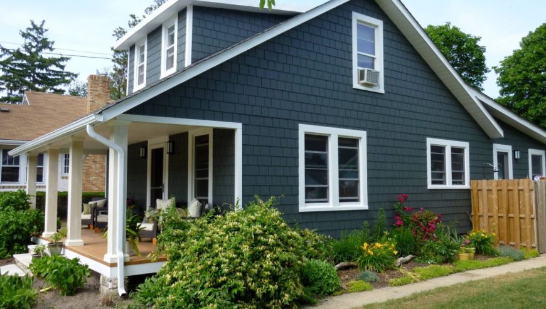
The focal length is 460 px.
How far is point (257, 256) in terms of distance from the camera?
5.96 metres

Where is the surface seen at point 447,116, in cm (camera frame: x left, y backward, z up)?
(-451, -1199, 99)

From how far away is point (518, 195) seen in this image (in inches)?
430

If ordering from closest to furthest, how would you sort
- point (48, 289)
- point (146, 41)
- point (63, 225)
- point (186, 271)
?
point (186, 271) → point (48, 289) → point (146, 41) → point (63, 225)

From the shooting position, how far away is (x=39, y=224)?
10781 millimetres

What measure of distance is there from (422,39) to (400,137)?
2417 millimetres

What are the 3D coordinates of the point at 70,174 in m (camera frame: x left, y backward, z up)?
(3.73, -8.52, -0.37)

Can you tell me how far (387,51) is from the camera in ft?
35.2

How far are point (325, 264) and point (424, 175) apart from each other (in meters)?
5.05

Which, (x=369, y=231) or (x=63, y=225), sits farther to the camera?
(x=63, y=225)

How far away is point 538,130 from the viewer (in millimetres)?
14164

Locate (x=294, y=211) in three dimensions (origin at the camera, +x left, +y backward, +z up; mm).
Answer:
(-403, -8602, -1062)

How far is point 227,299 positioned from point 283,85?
4435 mm

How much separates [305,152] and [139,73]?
5.11m

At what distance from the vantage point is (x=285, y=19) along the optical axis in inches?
422

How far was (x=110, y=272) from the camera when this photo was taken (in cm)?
649

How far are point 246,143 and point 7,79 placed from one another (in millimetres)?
38372

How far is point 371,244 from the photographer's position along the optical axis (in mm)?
9078

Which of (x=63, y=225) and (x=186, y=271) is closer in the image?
(x=186, y=271)

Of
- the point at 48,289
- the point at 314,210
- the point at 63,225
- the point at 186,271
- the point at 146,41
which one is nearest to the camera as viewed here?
the point at 186,271

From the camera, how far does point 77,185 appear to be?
858 cm

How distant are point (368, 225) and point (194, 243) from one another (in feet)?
15.3

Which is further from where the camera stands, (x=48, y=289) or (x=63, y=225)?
(x=63, y=225)
